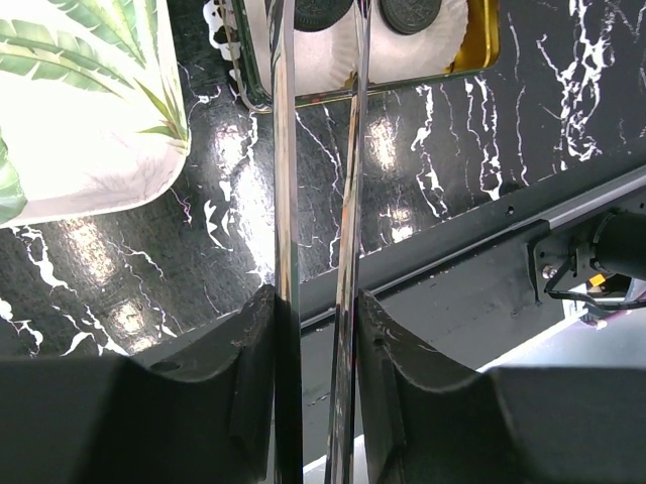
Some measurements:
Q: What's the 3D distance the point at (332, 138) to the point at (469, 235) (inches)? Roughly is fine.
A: 7
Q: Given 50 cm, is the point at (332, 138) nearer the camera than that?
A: yes
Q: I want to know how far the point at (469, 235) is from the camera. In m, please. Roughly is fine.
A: 0.37
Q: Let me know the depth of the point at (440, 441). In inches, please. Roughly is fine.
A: 2
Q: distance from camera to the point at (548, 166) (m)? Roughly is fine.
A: 0.37
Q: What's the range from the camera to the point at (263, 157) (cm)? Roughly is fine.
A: 28
